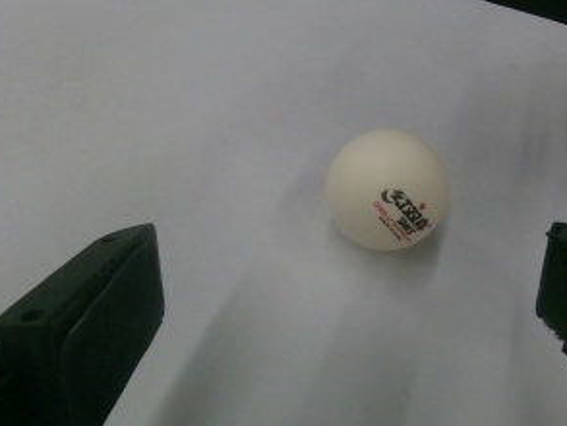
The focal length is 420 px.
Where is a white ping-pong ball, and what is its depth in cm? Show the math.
Location: (386, 186)
Edge pixels: (326, 189), (446, 189)
Apparent span = 446 − 326 = 120 px
Actual span ≈ 3.7 cm
Distance = focal length × actual span / apparent span = 420 × 3.7 / 120 = 12.9 cm
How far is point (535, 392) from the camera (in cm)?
12.5
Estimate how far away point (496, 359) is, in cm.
13.0
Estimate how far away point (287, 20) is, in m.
0.256
